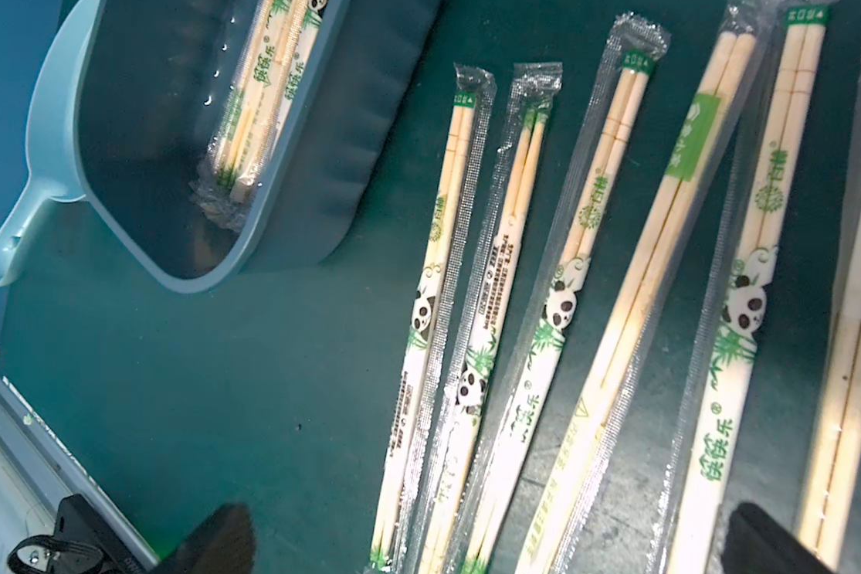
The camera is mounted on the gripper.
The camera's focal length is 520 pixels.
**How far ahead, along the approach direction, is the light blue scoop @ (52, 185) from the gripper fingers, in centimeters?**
Approx. 28.9 centimeters

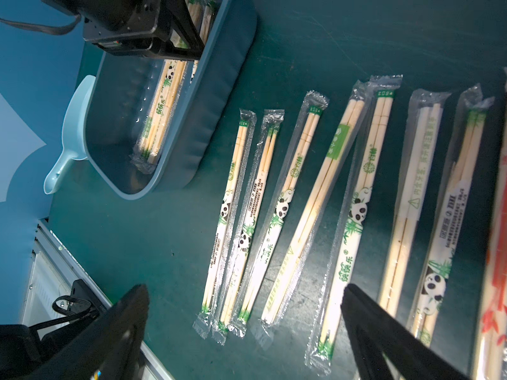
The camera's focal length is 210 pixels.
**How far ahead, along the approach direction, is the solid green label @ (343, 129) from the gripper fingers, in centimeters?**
Approx. 11.5 centimeters

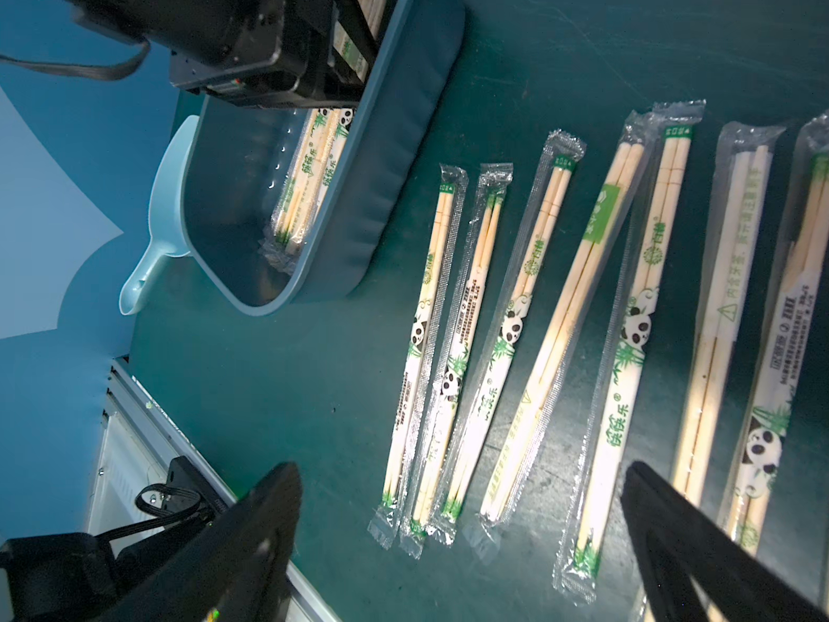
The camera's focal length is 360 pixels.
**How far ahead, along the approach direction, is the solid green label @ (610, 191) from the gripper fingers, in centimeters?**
Approx. 11.7 centimeters

